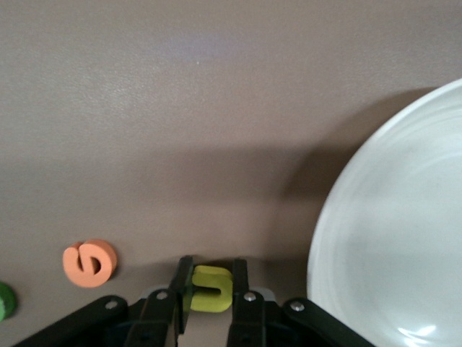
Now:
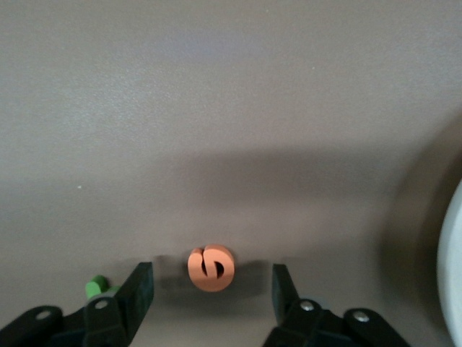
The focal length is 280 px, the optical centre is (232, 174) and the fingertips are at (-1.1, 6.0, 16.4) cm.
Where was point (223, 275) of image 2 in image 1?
[100, 270]
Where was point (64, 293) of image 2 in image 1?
out of view
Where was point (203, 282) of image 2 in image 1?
[79, 277]
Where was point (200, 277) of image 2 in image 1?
[76, 272]
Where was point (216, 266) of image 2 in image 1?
[92, 262]
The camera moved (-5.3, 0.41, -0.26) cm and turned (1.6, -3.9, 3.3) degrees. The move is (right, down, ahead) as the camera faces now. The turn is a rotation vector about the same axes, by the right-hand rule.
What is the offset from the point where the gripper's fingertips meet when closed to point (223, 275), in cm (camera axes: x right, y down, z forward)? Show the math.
Match in image 1: (100, 270)
Lens distortion: small
Corrected for the turn = (100, 270) rotated by (-1.6, 3.9, -3.3) degrees = (127, 283)
Disparity in x = 127 - 223 = -96 px
Pixels from centre = 127 - 232 = -105 px
Depth = (focal length * move right - pixels from centre * move ahead) / disparity = (280 * (-5.3) - (-105) * (-0.26)) / (-96) = (-1484 - 27.3) / (-96) = -1511.3 / (-96) = 15.7 cm
Right of the camera = (x - centre x) * depth / focal length = (223 - 232) * 15.7 / 280 = -0.5 cm
Down from the camera = (y - centre y) * depth / focal length = (275 - 174) * 15.7 / 280 = 5.7 cm
From the fingertips = (right, down, depth) - fingertips = (-0.5, 5.7, 15.7) - (-1.1, 6.0, 16.4) = (0.6, -0.3, -0.7) cm
Would the fingertips close on that exact spot? yes
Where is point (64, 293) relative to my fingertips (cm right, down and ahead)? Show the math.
Match in image 1: out of view, so can't triangulate
Depth ~ 16.6 cm
Right of the camera = (x - centre x) * depth / focal length = (64 - 232) * 16.6 / 280 = -10.0 cm
Down from the camera = (y - centre y) * depth / focal length = (293 - 174) * 16.6 / 280 = 7.1 cm
From the fingertips = (right, down, depth) - fingertips = (-10.0, 7.1, 16.6) - (-1.1, 6.0, 16.4) = (-8.9, 1.1, 0.2) cm
Would the fingertips close on that exact spot? no
